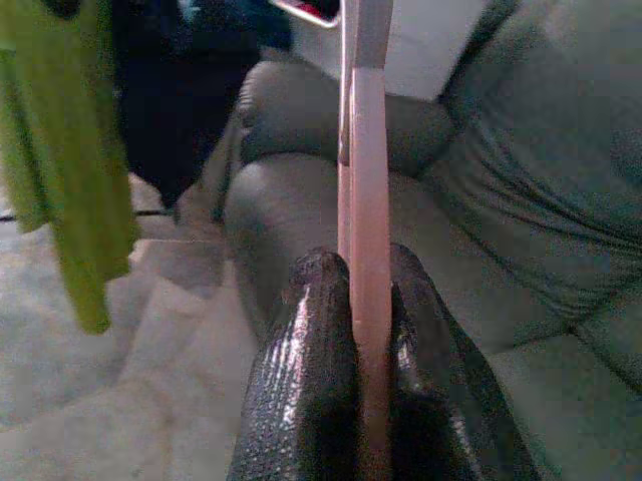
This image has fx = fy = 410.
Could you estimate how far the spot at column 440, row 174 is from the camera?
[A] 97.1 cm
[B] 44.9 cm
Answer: [A]
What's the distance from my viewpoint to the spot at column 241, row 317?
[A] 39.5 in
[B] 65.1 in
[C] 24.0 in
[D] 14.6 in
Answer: [A]
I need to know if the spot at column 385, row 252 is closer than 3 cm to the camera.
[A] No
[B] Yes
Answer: [A]
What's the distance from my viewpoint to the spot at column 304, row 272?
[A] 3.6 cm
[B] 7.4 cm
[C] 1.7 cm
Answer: [B]
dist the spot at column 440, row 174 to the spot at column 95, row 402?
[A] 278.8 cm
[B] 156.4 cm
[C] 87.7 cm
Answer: [C]
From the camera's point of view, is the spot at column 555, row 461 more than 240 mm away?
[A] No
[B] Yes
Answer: [B]
